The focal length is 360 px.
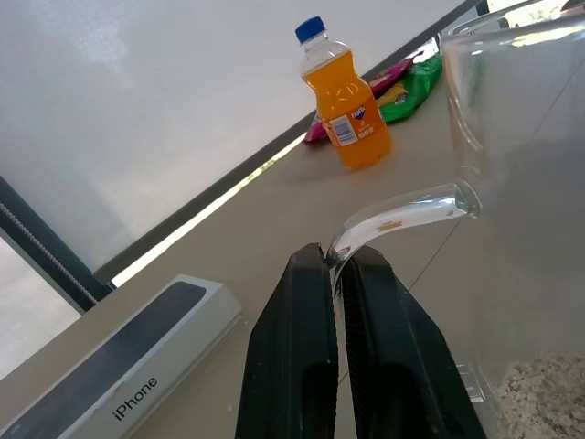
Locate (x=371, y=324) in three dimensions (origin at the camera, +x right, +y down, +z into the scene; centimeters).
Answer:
(1.4, 1.8, 6.4)

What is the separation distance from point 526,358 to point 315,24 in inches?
13.60

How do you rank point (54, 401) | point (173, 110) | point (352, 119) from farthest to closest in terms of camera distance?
point (173, 110) > point (352, 119) > point (54, 401)

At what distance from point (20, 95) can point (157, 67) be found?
220mm

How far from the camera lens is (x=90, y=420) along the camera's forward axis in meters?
0.208

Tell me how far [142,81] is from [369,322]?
69.1 cm

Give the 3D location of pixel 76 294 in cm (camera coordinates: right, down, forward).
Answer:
(-36.0, 12.2, 59.5)

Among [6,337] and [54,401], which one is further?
[6,337]

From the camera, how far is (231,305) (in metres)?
0.269

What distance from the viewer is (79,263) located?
595mm

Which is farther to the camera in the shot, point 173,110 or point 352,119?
point 173,110

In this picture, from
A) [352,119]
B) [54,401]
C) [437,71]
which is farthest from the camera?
[437,71]

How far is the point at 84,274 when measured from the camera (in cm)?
60.0

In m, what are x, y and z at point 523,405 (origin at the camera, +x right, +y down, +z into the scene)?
(0.078, 0.063, 0.120)

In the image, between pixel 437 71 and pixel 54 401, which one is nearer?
pixel 54 401

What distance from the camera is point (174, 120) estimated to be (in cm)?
67.7

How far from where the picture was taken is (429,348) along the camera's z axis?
6.1 cm

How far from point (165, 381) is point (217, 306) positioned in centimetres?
5.9

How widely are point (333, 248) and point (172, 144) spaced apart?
660 mm

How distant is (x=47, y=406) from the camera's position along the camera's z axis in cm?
24.4

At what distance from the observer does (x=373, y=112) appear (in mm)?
395

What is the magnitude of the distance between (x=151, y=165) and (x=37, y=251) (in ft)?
0.757

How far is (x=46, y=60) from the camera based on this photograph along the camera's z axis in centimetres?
55.3
